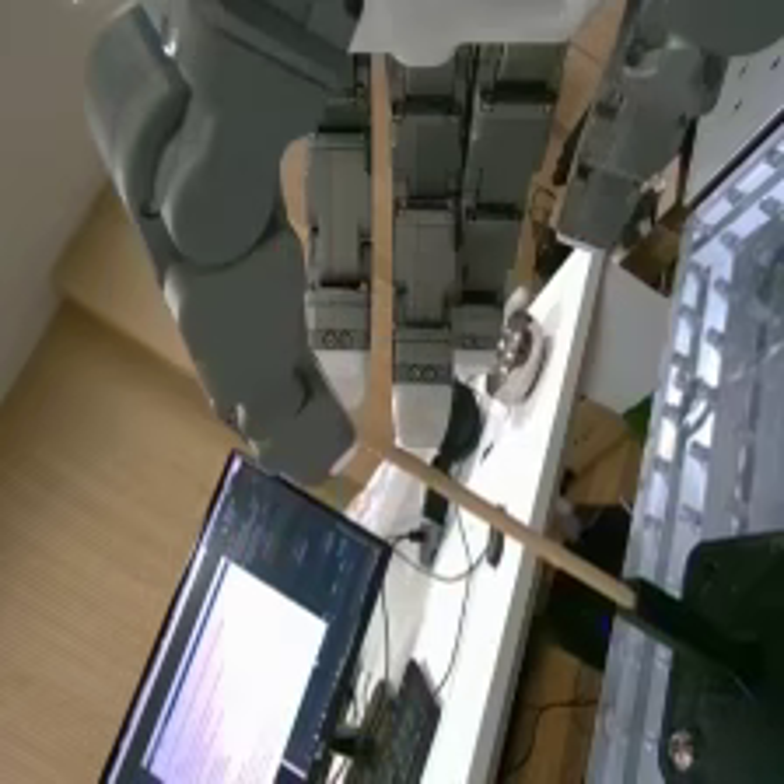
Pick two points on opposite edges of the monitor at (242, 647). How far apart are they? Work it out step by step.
Physical span ≈ 32.4 cm
Edge pixels: (169, 618), (347, 689)
Apparent span = sqrt((347 - 169)^2 + (689 - 618)^2) = 192 px
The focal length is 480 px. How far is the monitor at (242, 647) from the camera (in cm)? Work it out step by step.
Distance = focal length * physical span / apparent span = 480 * 32.4 / 192 = 81.0 cm
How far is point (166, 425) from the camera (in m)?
2.551
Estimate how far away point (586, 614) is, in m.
0.830
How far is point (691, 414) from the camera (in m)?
0.248
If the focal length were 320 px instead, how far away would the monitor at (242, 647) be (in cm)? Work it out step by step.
Distance = focal length * physical span / apparent span = 320 * 32.4 / 192 = 54.0 cm
